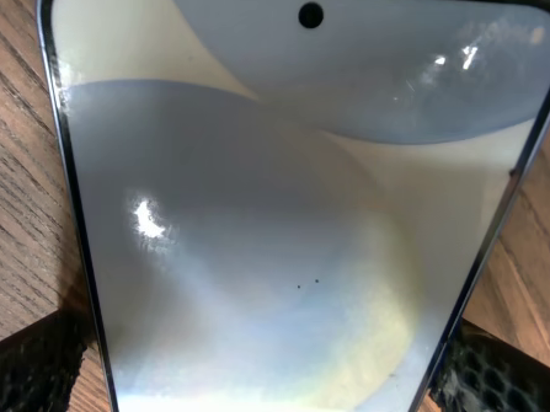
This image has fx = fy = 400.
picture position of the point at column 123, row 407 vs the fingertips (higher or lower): lower
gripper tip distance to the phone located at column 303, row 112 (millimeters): 57
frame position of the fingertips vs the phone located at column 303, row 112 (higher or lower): lower
